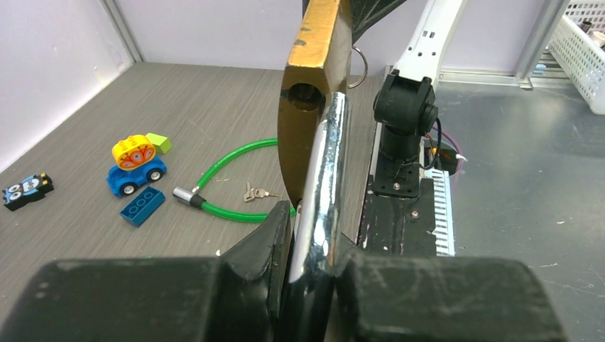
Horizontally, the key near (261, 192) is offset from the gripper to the left.
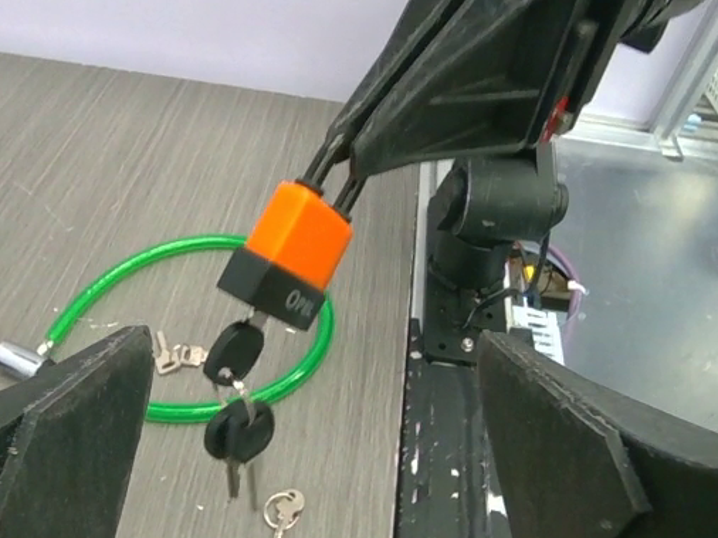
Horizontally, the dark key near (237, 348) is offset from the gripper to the left.
